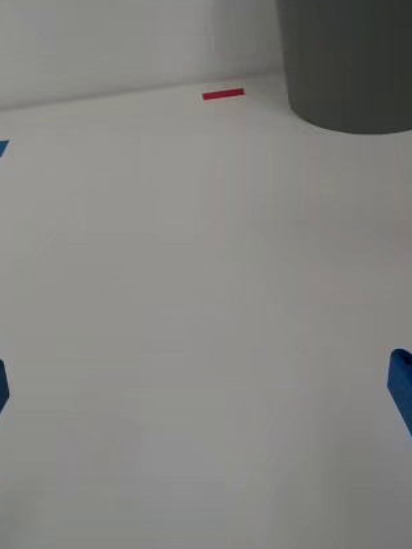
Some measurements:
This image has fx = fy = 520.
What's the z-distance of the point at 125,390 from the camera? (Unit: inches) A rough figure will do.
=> Approximately 11 in.
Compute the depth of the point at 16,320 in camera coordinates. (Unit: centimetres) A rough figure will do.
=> Approximately 32 cm.
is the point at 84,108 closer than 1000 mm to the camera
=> Yes.
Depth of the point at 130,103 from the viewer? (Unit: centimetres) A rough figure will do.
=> Approximately 56 cm.
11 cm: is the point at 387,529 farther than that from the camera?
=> Yes.
